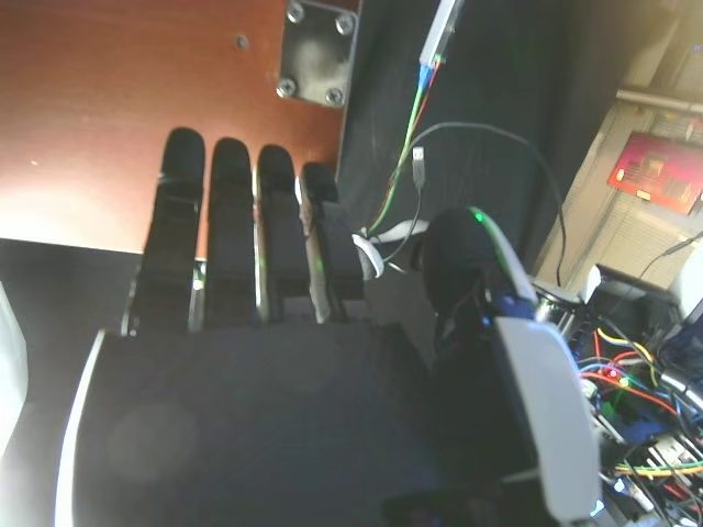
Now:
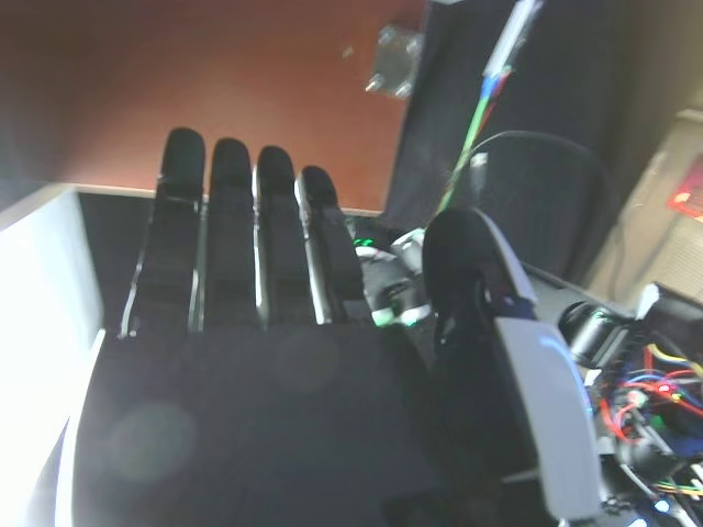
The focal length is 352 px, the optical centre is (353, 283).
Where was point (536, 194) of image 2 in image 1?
[482, 183]
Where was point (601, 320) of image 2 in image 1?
[549, 307]
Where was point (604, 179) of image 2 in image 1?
[546, 164]
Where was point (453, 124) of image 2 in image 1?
[395, 117]
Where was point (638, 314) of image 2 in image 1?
[584, 298]
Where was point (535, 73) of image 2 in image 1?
[472, 61]
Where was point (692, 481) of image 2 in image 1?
[647, 461]
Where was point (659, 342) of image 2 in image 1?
[604, 326]
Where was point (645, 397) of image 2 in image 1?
[594, 386]
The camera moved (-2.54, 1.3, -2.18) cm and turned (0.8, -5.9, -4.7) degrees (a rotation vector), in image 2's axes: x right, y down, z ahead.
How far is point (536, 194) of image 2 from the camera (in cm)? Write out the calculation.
Match in image 1: (482, 183)
Lens distortion: small
With the camera's turn undone = (482, 183) rotated by (-0.8, 5.9, 4.7) degrees = (532, 197)
Shift in x = 532 - 536 = -4 px, too small to triangulate
Depth by eye: about 102.8 cm
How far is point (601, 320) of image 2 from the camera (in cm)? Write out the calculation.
Match in image 1: (549, 307)
Lens distortion: too large to triangulate
Depth by eye: about 46.4 cm
